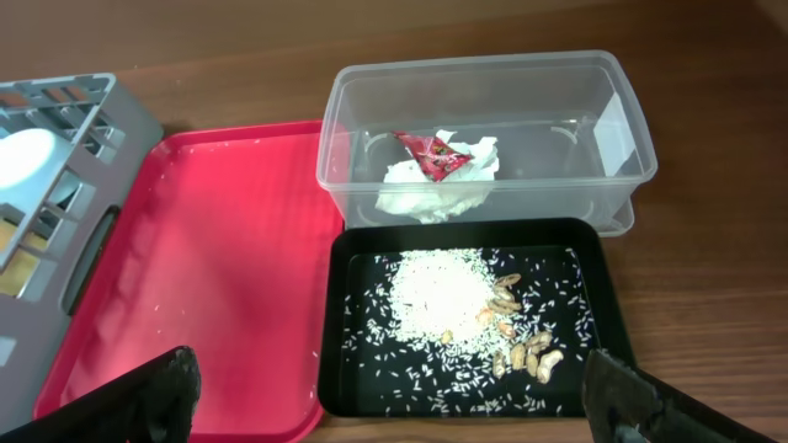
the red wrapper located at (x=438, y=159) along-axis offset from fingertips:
369 millimeters.
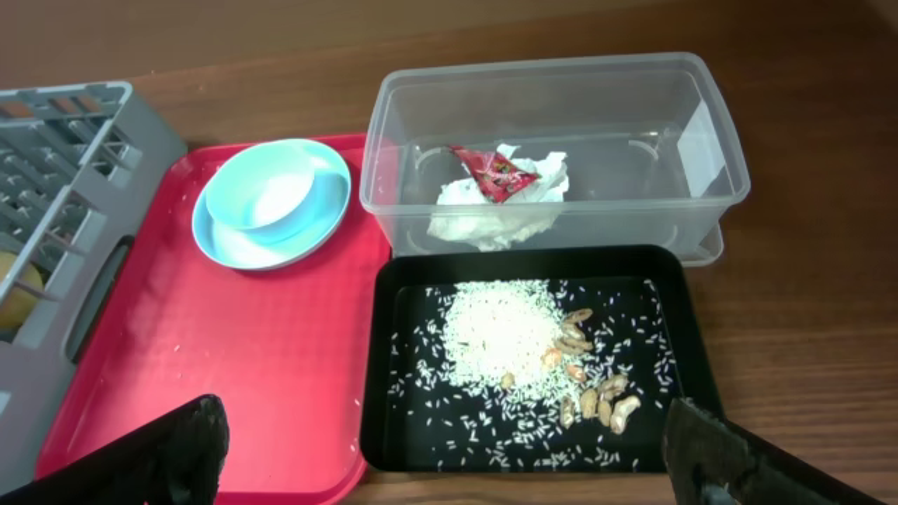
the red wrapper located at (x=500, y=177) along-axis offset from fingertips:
368 millimeters.
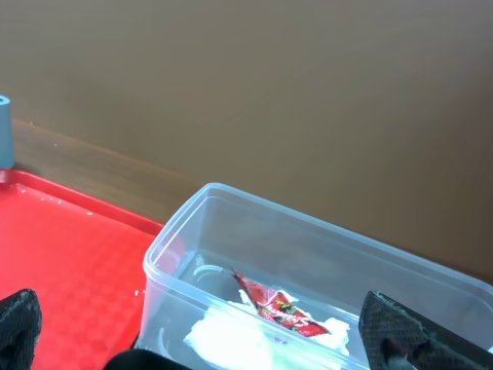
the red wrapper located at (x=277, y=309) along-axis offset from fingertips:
164 millimeters.
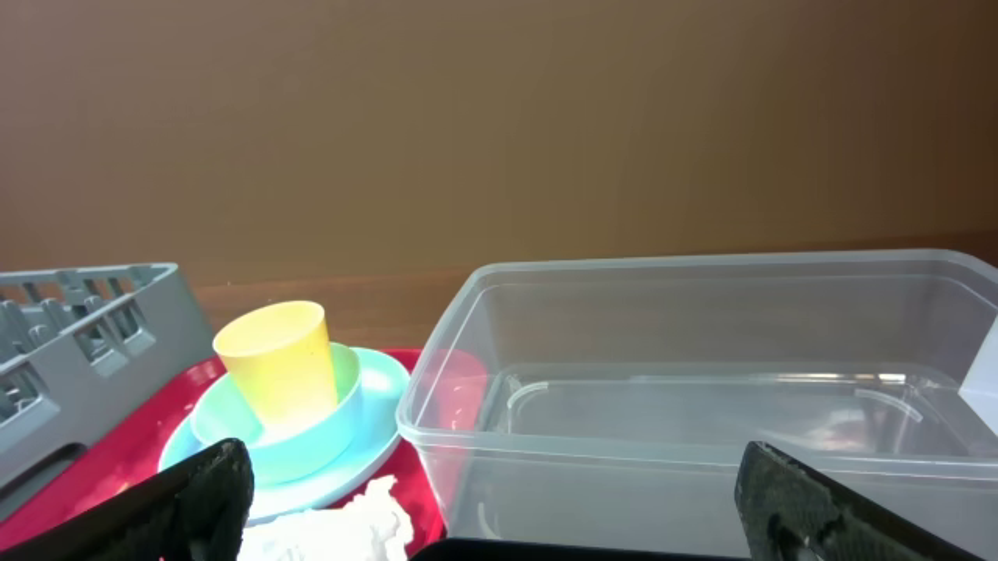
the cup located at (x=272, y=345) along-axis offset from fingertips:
231 millimeters.
